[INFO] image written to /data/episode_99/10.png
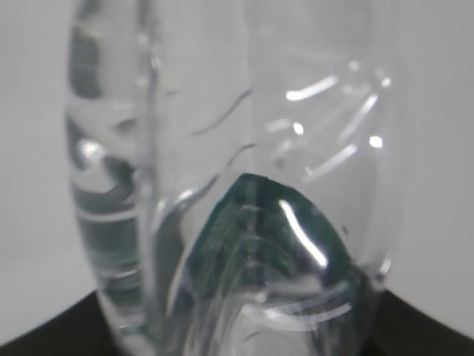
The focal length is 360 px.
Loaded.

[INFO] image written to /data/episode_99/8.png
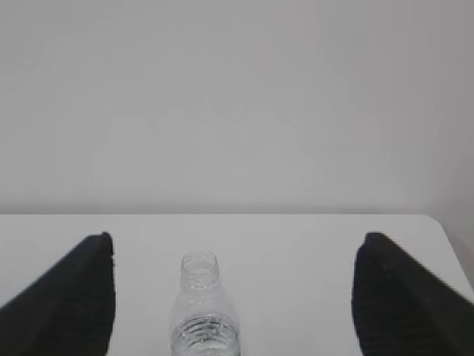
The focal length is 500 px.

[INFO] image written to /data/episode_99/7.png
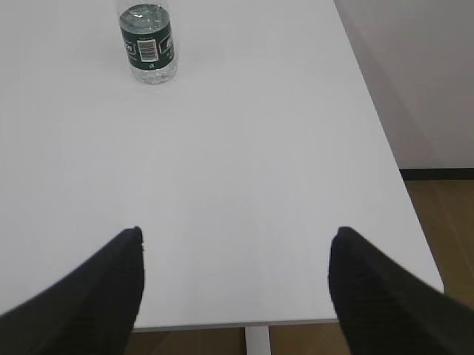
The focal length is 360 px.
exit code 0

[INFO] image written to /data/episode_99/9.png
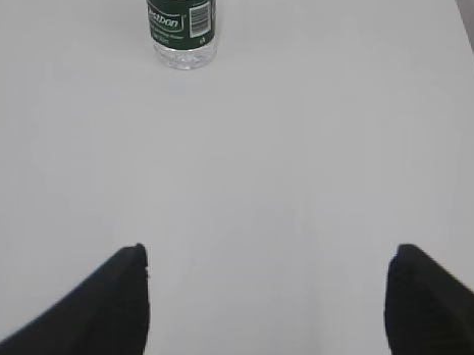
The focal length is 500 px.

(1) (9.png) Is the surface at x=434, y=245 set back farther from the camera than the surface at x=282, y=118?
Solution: No
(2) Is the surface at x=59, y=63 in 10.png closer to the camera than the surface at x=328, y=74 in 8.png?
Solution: Yes
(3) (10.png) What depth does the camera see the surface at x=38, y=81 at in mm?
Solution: 287
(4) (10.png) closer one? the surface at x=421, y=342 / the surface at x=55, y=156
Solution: surface at x=421, y=342
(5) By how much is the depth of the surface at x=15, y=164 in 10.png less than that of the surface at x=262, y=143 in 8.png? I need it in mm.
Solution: 399
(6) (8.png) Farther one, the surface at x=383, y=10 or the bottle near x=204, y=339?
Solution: surface at x=383, y=10
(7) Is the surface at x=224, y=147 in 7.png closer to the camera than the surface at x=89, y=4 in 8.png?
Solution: Yes
